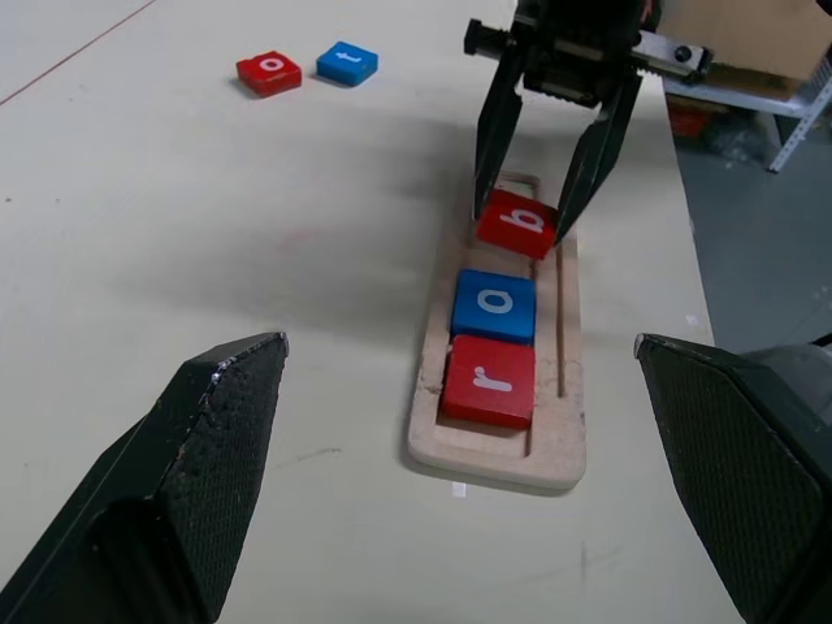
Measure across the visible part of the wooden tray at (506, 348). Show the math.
Actual size ≈ 6.1 cm
Opposite edges: (425, 334), (580, 361)
Apparent size = √((580 - 425)² + (361 - 334)²) = 157 px
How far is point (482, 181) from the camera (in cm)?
20.9
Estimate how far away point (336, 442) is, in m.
0.178
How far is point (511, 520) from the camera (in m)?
0.165
